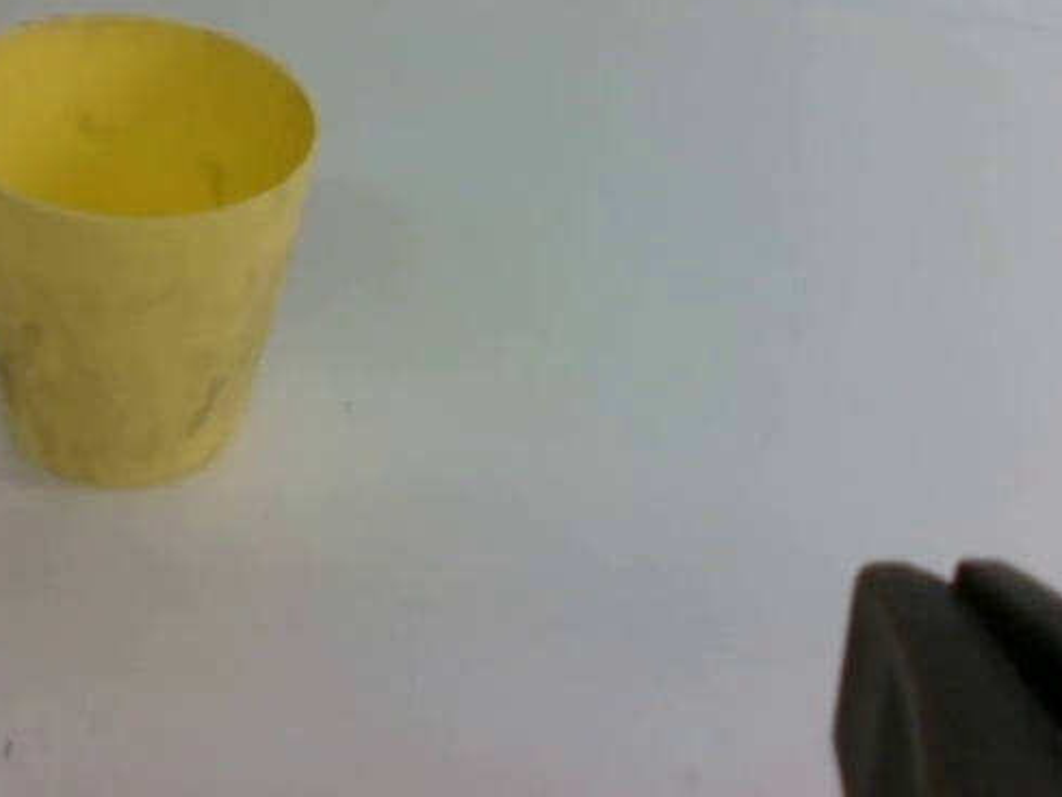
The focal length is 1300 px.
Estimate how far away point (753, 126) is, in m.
0.480
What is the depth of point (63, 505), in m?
0.299
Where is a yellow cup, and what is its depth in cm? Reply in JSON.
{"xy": [126, 245], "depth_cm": 24.6}
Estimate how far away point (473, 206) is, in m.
0.415
